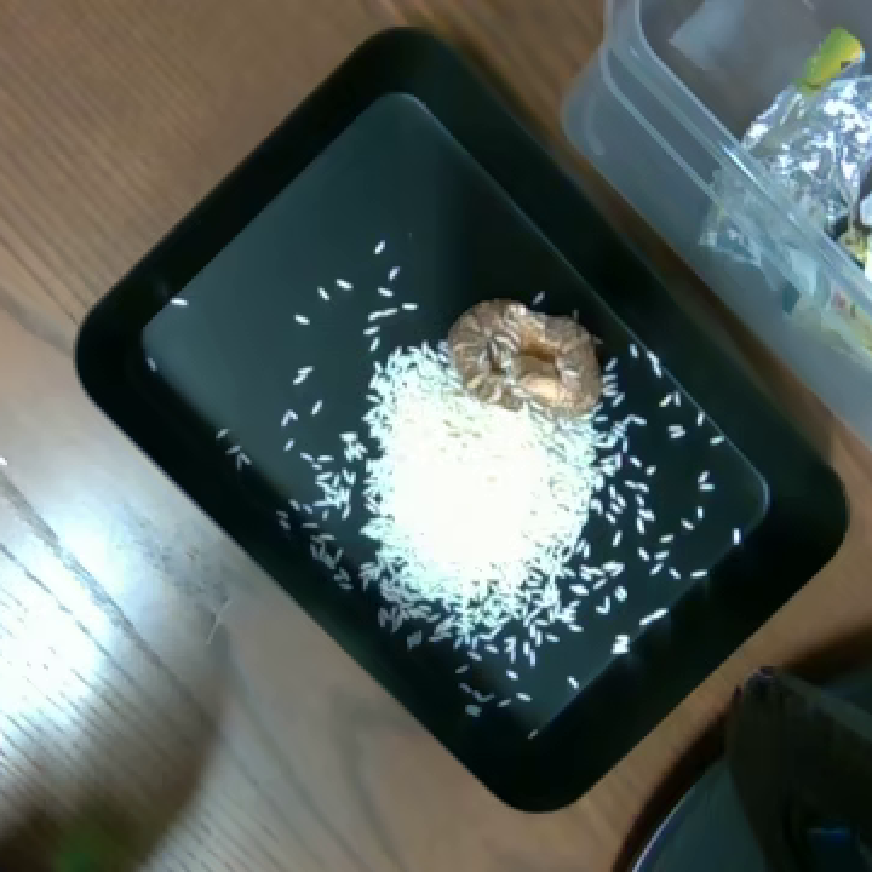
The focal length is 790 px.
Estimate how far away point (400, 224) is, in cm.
32.7
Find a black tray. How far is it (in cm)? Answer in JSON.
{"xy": [400, 165], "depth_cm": 32.5}
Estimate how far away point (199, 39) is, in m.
0.321
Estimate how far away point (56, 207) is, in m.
0.324
